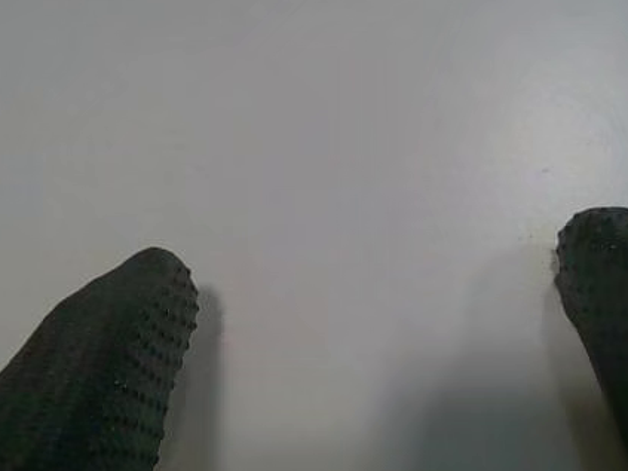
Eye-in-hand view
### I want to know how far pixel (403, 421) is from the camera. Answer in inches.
about 3.8 in

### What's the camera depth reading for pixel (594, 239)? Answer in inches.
about 3.4 in

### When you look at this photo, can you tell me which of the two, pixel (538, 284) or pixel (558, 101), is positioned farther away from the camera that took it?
pixel (558, 101)

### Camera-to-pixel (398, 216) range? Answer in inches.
about 4.7 in

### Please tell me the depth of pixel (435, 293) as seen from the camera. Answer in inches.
about 4.3 in

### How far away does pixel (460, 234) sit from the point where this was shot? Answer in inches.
about 4.5 in

